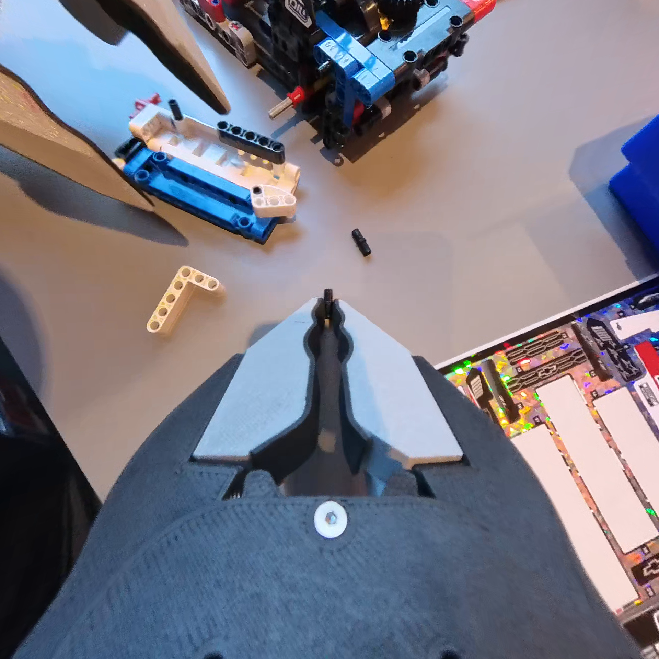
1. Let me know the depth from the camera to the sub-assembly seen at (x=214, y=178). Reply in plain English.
It's roughly 15.7 centimeters from the lens.
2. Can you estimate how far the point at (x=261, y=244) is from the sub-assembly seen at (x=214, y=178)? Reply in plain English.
Somewhere around 4.5 centimeters.
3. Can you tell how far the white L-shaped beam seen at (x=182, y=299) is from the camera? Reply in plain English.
Depth: 14.9 centimeters.
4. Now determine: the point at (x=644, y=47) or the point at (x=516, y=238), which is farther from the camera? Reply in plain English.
The more distant is the point at (x=644, y=47).
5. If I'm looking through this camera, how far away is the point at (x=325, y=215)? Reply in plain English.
16.5 centimeters from the camera.
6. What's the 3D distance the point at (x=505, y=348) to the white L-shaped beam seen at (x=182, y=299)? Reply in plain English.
It comes to 17.8 centimeters.
